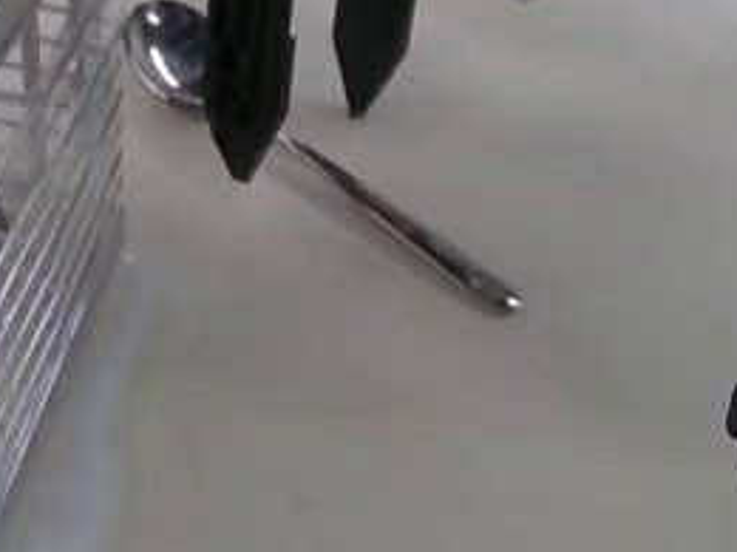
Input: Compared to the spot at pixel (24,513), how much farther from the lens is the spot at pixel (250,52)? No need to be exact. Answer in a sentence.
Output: Depth-wise, the spot at pixel (250,52) exceeds the spot at pixel (24,513) by 5 centimeters.
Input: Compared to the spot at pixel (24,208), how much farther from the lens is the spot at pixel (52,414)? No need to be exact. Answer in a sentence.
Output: Depth-wise, the spot at pixel (52,414) exceeds the spot at pixel (24,208) by 5 centimeters.
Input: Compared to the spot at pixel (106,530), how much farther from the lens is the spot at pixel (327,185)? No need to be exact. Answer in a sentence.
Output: Depth-wise, the spot at pixel (327,185) exceeds the spot at pixel (106,530) by 10 centimeters.
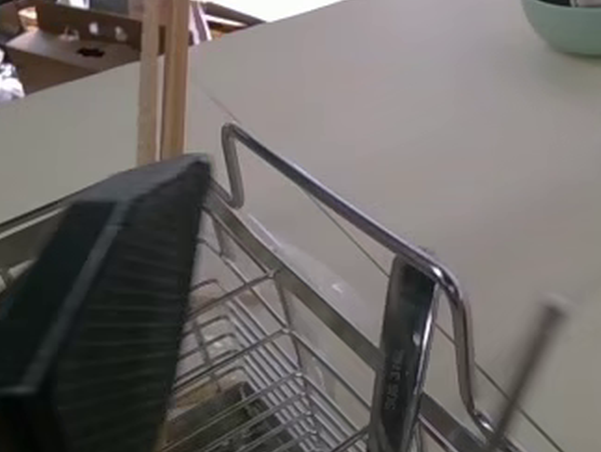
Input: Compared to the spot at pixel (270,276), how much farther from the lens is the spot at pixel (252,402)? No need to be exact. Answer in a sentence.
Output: Depth-wise, the spot at pixel (252,402) exceeds the spot at pixel (270,276) by 12 centimeters.
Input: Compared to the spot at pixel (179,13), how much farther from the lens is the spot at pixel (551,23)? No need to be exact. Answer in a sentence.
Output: Depth-wise, the spot at pixel (551,23) exceeds the spot at pixel (179,13) by 33 centimeters.
